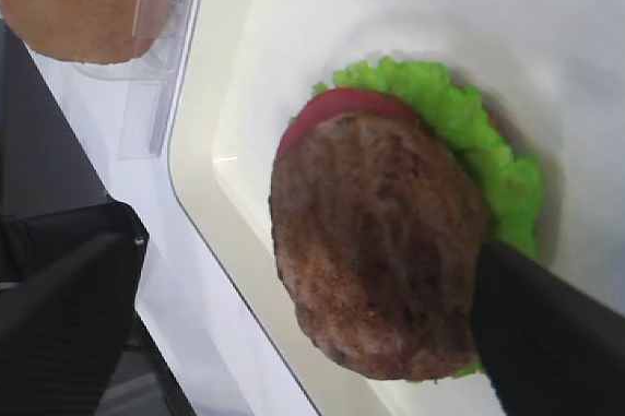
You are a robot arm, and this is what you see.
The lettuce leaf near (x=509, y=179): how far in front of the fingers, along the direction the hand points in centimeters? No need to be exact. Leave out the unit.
4
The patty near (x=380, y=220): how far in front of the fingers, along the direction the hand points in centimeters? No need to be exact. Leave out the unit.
3
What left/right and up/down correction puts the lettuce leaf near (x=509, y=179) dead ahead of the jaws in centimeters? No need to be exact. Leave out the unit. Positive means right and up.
(+6, +0)
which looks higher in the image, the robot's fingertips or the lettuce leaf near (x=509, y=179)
the lettuce leaf near (x=509, y=179)
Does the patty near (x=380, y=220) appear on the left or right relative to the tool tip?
right
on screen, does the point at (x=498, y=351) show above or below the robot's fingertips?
below
